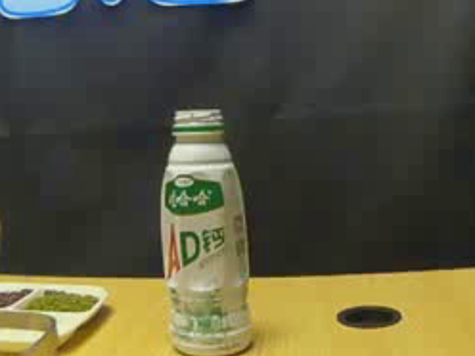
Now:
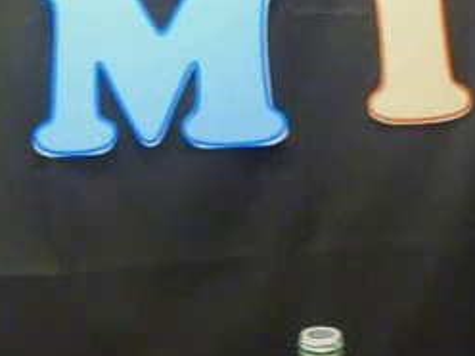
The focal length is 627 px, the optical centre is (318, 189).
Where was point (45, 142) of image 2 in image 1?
[9, 5]
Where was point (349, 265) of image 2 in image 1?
[331, 129]
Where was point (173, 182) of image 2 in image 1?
[136, 43]
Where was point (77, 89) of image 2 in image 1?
out of view
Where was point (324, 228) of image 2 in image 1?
[299, 95]
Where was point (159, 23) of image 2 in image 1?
out of view
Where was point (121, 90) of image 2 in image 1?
out of view
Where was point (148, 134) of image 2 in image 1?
out of view
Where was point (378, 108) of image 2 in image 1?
out of view
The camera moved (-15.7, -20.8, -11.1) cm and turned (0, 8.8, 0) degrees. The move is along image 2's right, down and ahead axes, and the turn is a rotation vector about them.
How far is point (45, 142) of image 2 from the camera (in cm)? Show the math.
Same point in image 1: (9, 5)
Lens distortion: too large to triangulate
Depth ≈ 79.0 cm
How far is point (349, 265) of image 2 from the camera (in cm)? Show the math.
Same point in image 1: (331, 129)
Lens distortion: too large to triangulate
Depth ≈ 92.1 cm
